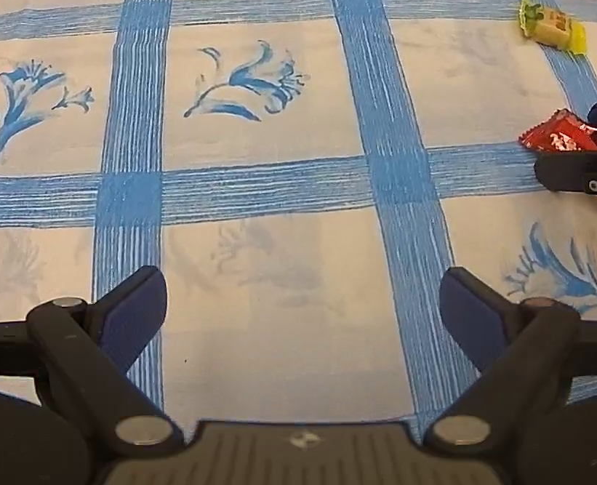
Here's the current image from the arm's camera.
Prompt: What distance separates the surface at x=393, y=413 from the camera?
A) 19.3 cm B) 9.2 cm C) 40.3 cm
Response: A) 19.3 cm

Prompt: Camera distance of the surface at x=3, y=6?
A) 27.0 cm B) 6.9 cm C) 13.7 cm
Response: A) 27.0 cm

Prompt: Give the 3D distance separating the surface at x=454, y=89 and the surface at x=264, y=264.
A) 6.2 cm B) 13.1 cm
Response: B) 13.1 cm

